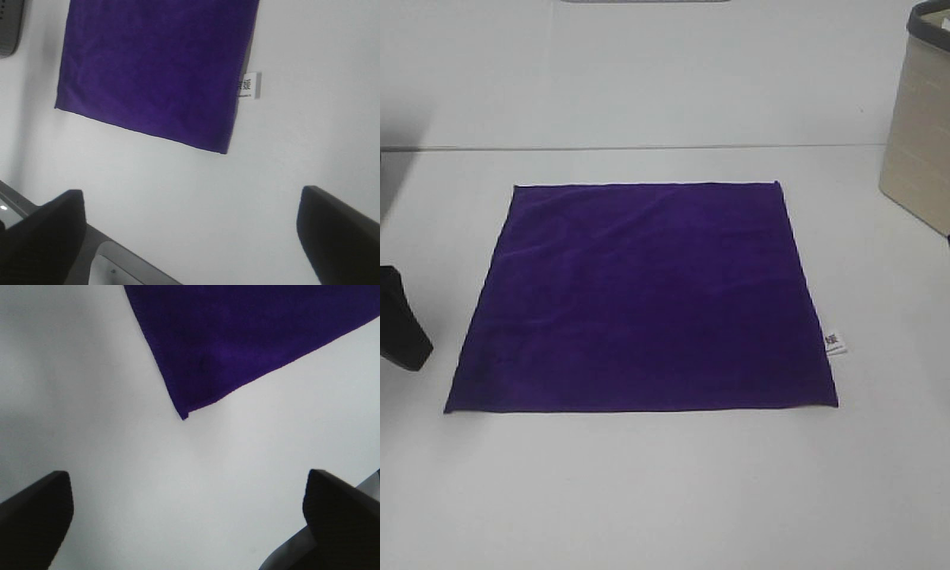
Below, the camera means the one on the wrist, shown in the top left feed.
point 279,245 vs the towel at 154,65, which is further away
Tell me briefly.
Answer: Depth comparison of point 279,245 and the towel at 154,65: the farther is the towel at 154,65.
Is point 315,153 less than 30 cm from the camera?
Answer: Yes.
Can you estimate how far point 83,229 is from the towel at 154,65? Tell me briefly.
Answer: A straight line from the towel at 154,65 to point 83,229 would be 24.2 cm long.
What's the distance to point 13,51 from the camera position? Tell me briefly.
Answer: The camera is separated from point 13,51 by 54.8 cm.
